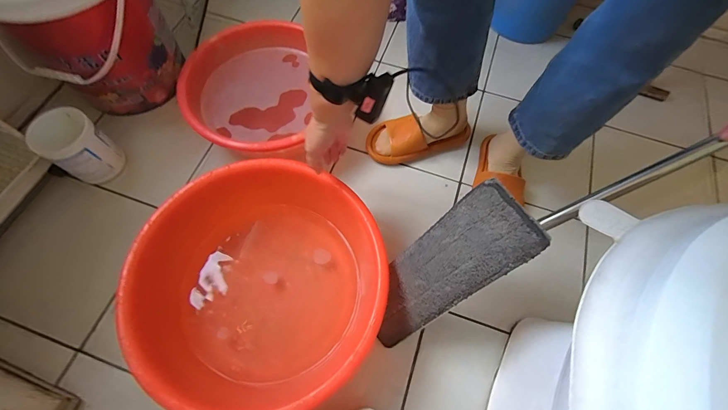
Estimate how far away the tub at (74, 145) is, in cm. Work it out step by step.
Opposite edges: (34, 119), (122, 170)
Physical span: about 22.2 cm
Span in pixels = sqrt((122 - 34)^2 + (170 - 119)^2) = 102 px
Focal length: about 330 px
Distance from the camera = focal length * physical span / span in pixels = 330 * 22.2 / 102 = 71.8 cm
